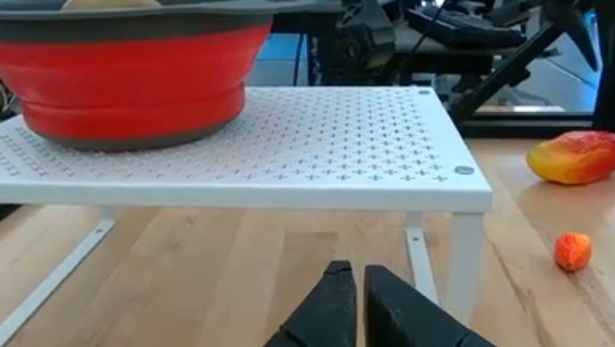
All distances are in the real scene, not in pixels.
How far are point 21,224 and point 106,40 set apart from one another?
13.92 inches

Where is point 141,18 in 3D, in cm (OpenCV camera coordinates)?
(-7.6, -7.1, 24.0)

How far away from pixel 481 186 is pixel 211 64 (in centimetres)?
15.2

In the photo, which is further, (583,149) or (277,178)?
(583,149)

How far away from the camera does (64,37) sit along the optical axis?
24.1cm

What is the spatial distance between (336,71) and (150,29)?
50.7 cm

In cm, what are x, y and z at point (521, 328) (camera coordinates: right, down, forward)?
(14.8, 10.7, 35.3)

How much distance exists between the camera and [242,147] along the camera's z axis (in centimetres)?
30.5

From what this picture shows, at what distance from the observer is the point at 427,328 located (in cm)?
7.4

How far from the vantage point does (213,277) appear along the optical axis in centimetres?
42.3

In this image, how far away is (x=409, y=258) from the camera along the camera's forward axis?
0.443 metres

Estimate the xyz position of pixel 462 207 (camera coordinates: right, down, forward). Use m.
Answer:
(0.072, 0.016, 0.241)

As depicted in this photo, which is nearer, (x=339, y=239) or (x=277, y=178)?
(x=277, y=178)

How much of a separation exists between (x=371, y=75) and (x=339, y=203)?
534 millimetres

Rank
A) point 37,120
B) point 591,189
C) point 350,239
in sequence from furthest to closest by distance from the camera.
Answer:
point 591,189 > point 350,239 > point 37,120

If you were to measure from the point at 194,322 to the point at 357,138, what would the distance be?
17.9 cm

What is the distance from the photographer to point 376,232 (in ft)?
1.597

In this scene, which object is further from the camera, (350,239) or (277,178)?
(350,239)

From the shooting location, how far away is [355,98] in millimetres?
406

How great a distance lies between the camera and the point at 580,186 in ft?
1.881

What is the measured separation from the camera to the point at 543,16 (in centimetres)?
56.8

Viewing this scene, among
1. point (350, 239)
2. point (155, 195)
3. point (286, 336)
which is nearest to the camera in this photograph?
point (286, 336)

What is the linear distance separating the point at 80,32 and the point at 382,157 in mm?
162
